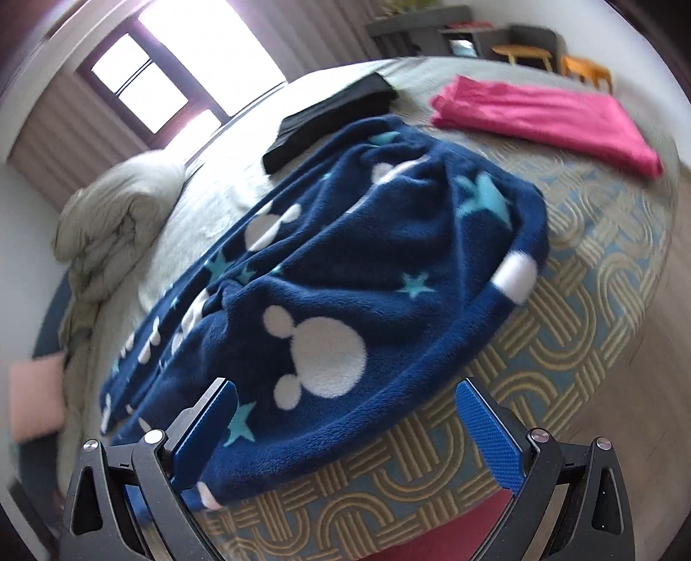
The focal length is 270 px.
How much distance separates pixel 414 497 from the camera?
13.4 cm

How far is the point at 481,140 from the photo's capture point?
0.776 feet

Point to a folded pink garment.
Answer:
(549,117)

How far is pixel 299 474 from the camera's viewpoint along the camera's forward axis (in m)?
0.149

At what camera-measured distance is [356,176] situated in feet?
0.905

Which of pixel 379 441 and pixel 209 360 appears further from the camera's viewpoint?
pixel 209 360

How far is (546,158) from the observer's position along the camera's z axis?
7.33 inches

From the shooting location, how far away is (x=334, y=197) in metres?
0.261

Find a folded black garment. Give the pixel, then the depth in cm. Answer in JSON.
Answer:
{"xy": [328, 121], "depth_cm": 38.7}

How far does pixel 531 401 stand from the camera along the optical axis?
126 millimetres

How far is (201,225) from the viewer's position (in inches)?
21.29

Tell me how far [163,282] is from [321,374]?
53.9 centimetres

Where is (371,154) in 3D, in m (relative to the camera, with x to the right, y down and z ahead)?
(0.027, -0.171, 0.272)

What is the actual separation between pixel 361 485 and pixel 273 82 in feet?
8.018

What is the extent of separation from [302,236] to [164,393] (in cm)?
24.9

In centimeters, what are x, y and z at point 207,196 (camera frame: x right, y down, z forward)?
(-39.6, -29.9, 63.0)

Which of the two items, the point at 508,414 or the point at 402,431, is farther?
the point at 402,431

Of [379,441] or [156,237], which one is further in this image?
[156,237]

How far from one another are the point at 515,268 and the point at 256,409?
230 millimetres
